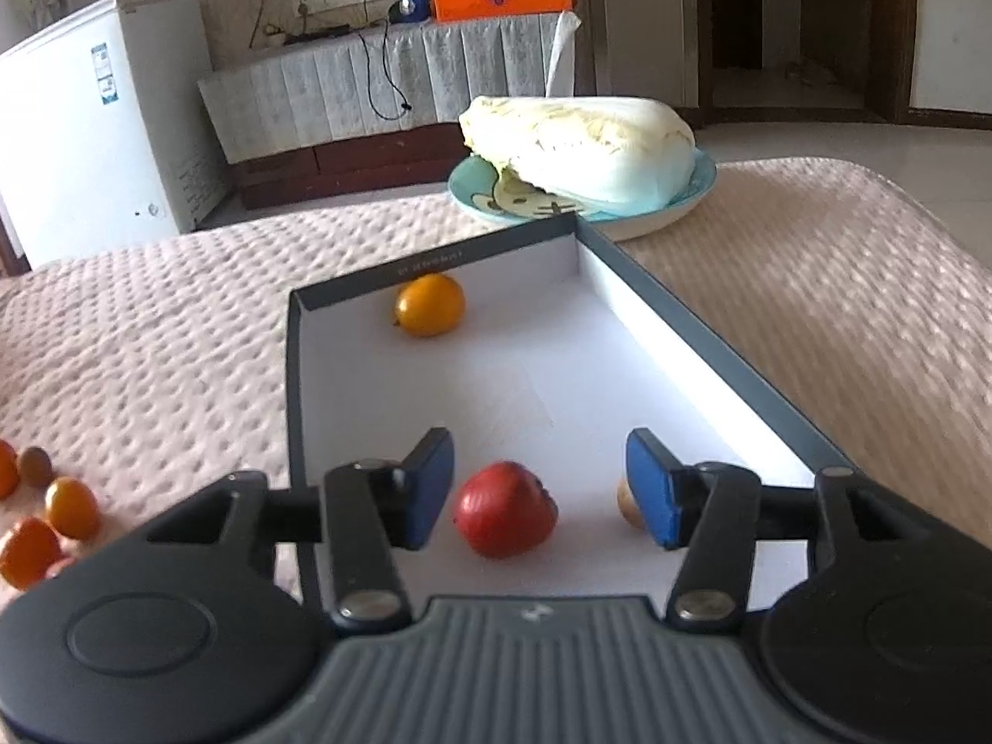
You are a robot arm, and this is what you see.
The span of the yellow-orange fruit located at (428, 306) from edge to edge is 3.9 cm.
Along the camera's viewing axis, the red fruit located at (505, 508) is 17.7 cm out.
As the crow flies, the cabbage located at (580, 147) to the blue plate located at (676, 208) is 7.8 cm.
